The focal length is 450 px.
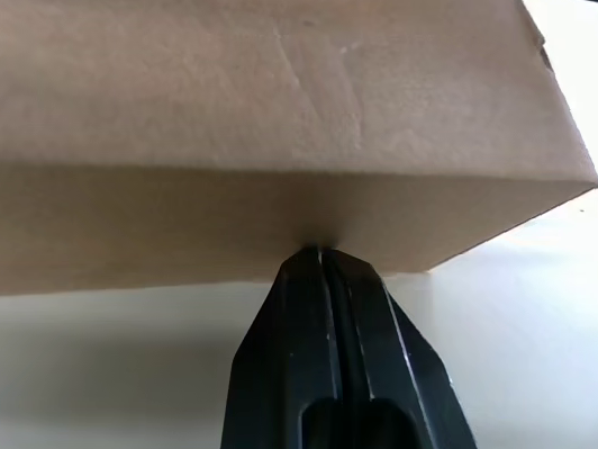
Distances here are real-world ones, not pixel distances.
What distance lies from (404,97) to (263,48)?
0.95 inches

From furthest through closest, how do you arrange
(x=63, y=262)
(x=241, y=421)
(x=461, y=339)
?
1. (x=461, y=339)
2. (x=63, y=262)
3. (x=241, y=421)

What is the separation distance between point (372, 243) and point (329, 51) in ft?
0.142

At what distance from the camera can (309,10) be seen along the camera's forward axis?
7.4 centimetres

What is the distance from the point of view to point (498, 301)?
0.445 ft

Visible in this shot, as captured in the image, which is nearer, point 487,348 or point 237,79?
point 237,79

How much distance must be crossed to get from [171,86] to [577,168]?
0.237ft

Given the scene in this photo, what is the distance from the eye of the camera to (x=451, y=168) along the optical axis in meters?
0.071

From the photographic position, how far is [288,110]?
0.064 m

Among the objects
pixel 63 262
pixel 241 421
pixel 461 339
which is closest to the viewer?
pixel 241 421

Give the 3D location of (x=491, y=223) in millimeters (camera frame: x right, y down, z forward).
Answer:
(41, 0, 96)

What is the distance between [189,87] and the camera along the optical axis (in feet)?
0.200

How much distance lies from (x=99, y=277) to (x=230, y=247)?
0.099 ft

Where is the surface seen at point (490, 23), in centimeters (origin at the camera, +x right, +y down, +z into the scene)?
(3.9, -4.1, 9.2)

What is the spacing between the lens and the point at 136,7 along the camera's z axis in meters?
0.064

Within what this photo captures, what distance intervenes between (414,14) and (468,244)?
0.055m

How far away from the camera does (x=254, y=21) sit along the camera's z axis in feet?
0.227

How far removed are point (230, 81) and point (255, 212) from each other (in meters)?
0.021

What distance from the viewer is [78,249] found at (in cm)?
7.7

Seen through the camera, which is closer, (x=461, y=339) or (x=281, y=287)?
(x=281, y=287)

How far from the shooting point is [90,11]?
6.1cm

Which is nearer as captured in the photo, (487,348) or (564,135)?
(564,135)

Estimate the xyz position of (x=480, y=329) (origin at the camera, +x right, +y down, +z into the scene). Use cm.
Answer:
(5.2, 3.0, 12.7)
